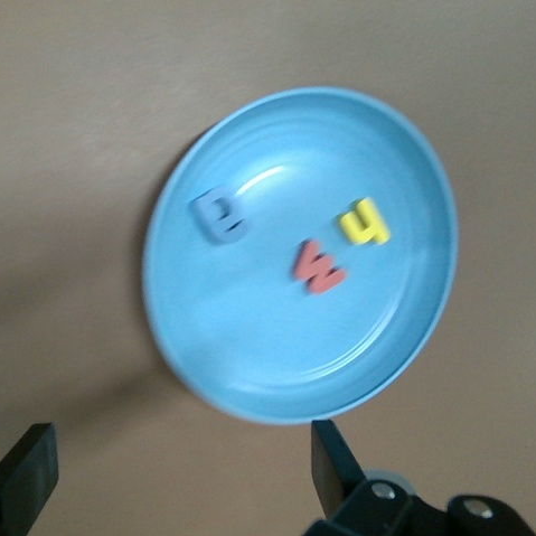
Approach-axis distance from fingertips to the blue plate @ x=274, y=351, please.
10.9 centimeters

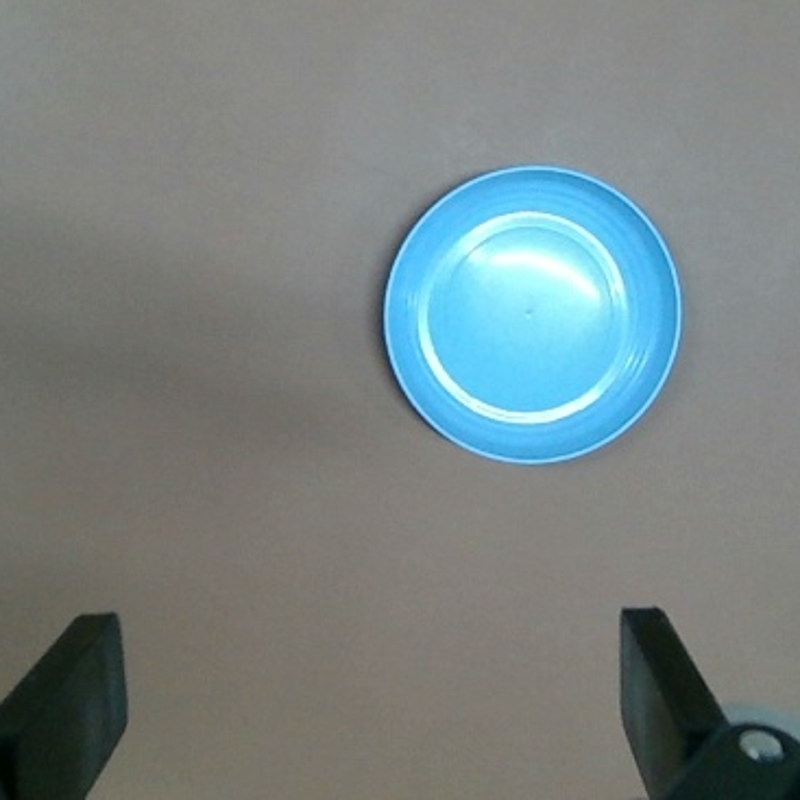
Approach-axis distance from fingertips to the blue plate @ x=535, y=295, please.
41.4 centimeters

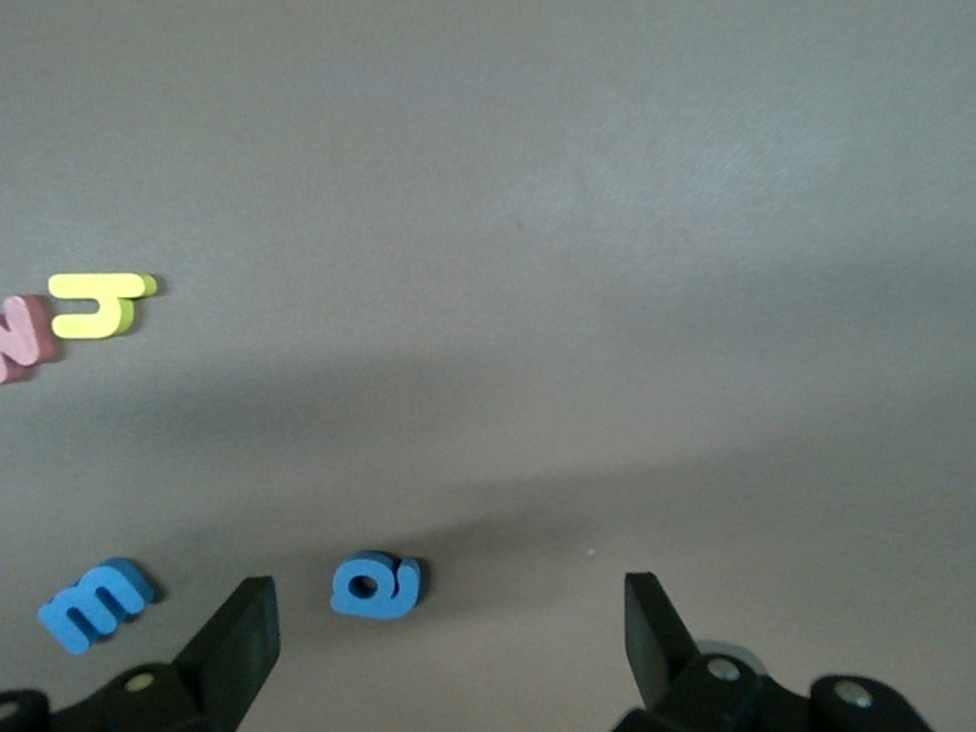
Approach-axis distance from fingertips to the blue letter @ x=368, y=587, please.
6.7 centimeters

